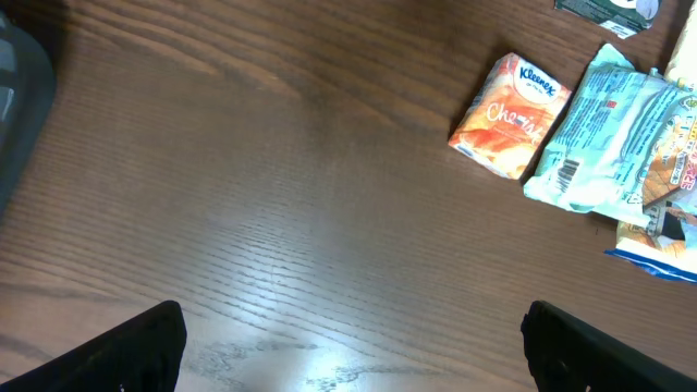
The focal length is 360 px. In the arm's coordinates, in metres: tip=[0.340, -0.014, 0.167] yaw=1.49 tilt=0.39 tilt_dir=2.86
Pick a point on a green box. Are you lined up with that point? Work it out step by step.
Green box: pixel (625, 16)
Spot straight below the gripper: (331, 224)
Offset right in the image ≈ 0.207 m
Offset up in the image ≈ 0.152 m
Image right, in the arm's axes = (cos(yaw), sin(yaw)) = (cos(1.49), sin(1.49)) = (0.081, 0.997)
Image up, in the arm's axes = (-sin(yaw), cos(yaw)) = (-0.997, 0.081)
Move = offset right × image right + offset up × image up = 0.207 × (0.081, 0.997) + 0.152 × (-0.997, 0.081) = (-0.135, 0.219) m
Goal = tip + move = (0.340, -0.014) + (-0.135, 0.219) = (0.205, 0.205) m
Length of the move = √((-0.135)² + 0.219²) = 0.257 m
Lined up (within 0.02 m)? 0.257 ≥ 0.02, so no
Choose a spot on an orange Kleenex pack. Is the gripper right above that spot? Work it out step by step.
Orange Kleenex pack: pixel (521, 99)
Spot straight below the gripper: (331, 224)
Offset right in the image ≈ 0.127 m
Offset up in the image ≈ 0.091 m
Image right, in the arm's axes = (cos(yaw), sin(yaw)) = (cos(1.49), sin(1.49)) = (0.081, 0.997)
Image up, in the arm's axes = (-sin(yaw), cos(yaw)) = (-0.997, 0.081)
Move = offset right × image right + offset up × image up = 0.127 × (0.081, 0.997) + 0.091 × (-0.997, 0.081) = (-0.080, 0.134) m
Goal = tip + move = (0.340, -0.014) + (-0.080, 0.134) = (0.260, 0.120) m
Length of the move = √((-0.080)² + 0.134²) = 0.156 m
Lined up (within 0.02 m)? 0.156 ≥ 0.02, so no
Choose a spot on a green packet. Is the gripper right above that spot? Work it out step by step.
Green packet: pixel (599, 152)
Spot straight below the gripper: (331, 224)
Offset right in the image ≈ 0.182 m
Offset up in the image ≈ 0.055 m
Image right, in the arm's axes = (cos(yaw), sin(yaw)) = (cos(1.49), sin(1.49)) = (0.081, 0.997)
Image up, in the arm's axes = (-sin(yaw), cos(yaw)) = (-0.997, 0.081)
Move = offset right × image right + offset up × image up = 0.182 × (0.081, 0.997) + 0.055 × (-0.997, 0.081) = (-0.040, 0.186) m
Goal = tip + move = (0.340, -0.014) + (-0.040, 0.186) = (0.300, 0.172) m
Length of the move = √((-0.040)² + 0.186²) = 0.190 m
Lined up (within 0.02 m)? 0.190 ≥ 0.02, so no
